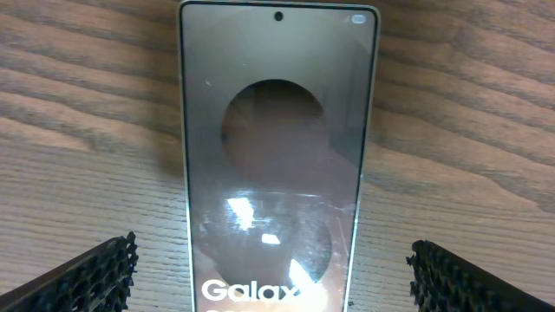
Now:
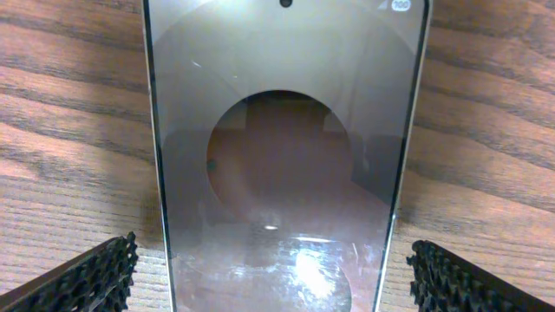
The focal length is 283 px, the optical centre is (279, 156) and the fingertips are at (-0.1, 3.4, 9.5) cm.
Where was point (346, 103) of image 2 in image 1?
[322, 89]
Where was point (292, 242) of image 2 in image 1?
[285, 198]
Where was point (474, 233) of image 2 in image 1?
[428, 194]
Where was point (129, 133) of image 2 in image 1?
[161, 114]
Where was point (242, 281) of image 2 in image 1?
[246, 230]
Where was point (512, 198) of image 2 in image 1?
[455, 165]
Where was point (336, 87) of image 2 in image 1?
[314, 77]
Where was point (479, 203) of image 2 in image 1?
[430, 170]
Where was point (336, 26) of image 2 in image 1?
[314, 34]
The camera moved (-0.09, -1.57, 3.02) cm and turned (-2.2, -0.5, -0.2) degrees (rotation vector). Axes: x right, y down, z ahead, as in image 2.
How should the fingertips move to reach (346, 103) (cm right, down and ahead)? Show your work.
Match in image 1: (322, 89)
Lens distortion: small
Corrected for the turn = (322, 89) rotated by (2.2, 0.5, 0.2) degrees = (325, 77)
Parallax in y = 77 - 103 = -26 px
Pixels from centre = 77 - 156 = -79 px
Depth = (focal length * move down - pixels from centre * move ahead) / parallax = (283 * (-1.57) - (-79) * 3.02) / (-26) = (-444.31 - (-238.58)) / (-26) = -205.73 / (-26) = 7.9 cm
Right of the camera = (x - centre x) * depth / focal length = (346 - 279) * 7.9 / 283 = 1.9 cm
Down from the camera = (y - centre y) * depth / focal length = (103 - 156) * 7.9 / 283 = -1.5 cm
Offset = (right, down, depth) - fingertips = (1.9, -1.5, 7.9) - (-0.1, 3.4, 9.5) = (2.0, -4.9, -1.6) cm
Would closing now pinch that exact spot? no
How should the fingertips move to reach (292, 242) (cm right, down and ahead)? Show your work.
Match in image 1: (285, 198)
Lens distortion: small
Corrected for the turn = (285, 198) rotated by (2.2, 0.5, 0.2) degrees = (287, 187)
Parallax in y = 187 - 242 = -55 px
Pixels from centre = 187 - 156 = 31 px
Depth = (focal length * move down - pixels from centre * move ahead) / parallax = (283 * (-1.57) - 31 * 3.02) / (-55) = (-444.31 - 93.62) / (-55) = -537.93 / (-55) = 9.8 cm
Right of the camera = (x - centre x) * depth / focal length = (292 - 279) * 9.8 / 283 = 0.5 cm
Down from the camera = (y - centre y) * depth / focal length = (242 - 156) * 9.8 / 283 = 3.0 cm
Offset = (right, down, depth) - fingertips = (0.5, 3.0, 9.8) - (-0.1, 3.4, 9.5) = (0.6, -0.4, 0.3) cm
Would closing now pinch that exact spot? yes
